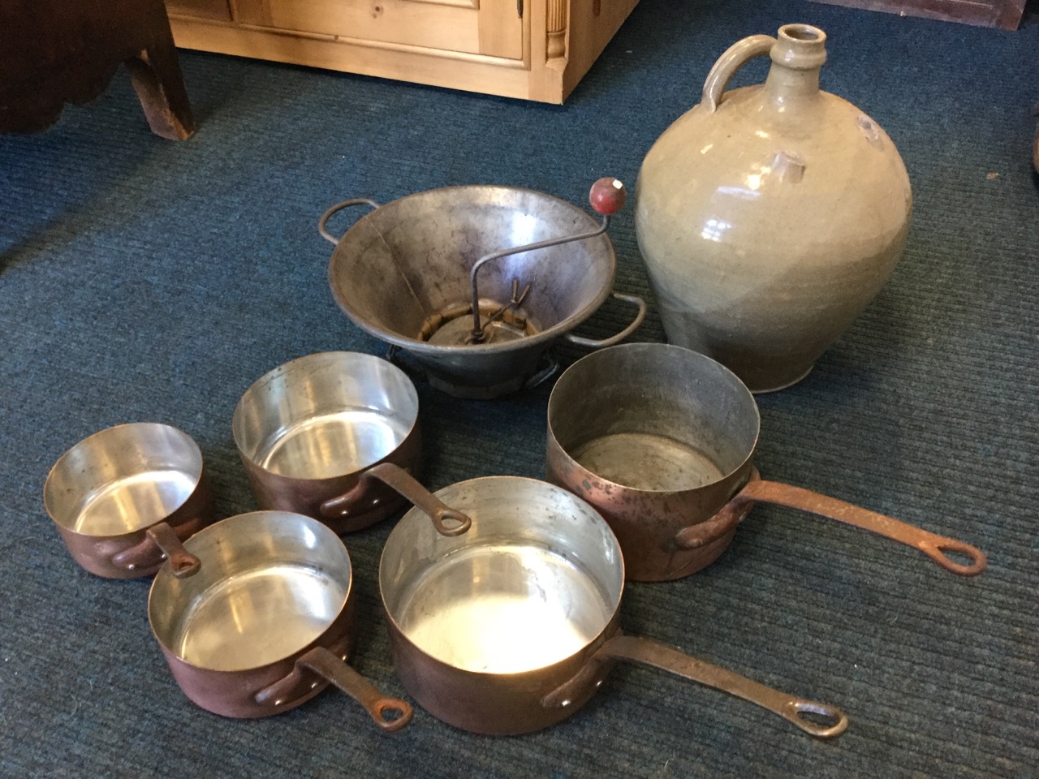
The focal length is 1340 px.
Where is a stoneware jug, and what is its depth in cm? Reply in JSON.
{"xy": [769, 214], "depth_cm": 149.1}
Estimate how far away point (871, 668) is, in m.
1.415
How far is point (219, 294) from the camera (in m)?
1.885
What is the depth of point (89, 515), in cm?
155.6
